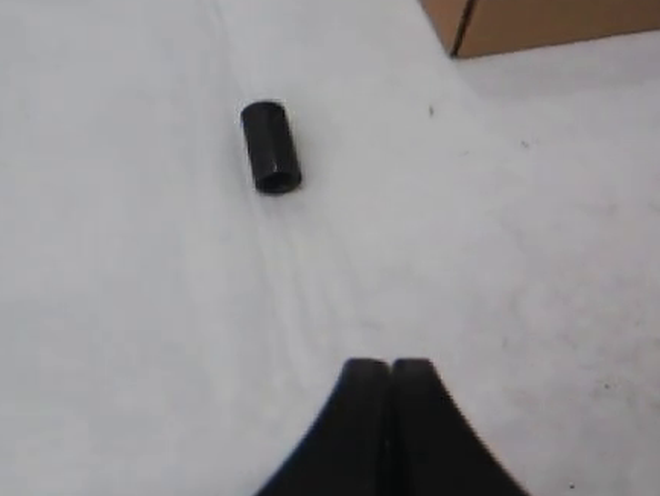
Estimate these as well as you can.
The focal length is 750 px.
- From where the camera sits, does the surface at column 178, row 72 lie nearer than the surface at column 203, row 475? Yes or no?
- no
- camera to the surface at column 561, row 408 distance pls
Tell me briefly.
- The camera is 256 mm from the surface at column 561, row 408.
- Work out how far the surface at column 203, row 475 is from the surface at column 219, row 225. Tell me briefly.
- Around 87 mm.
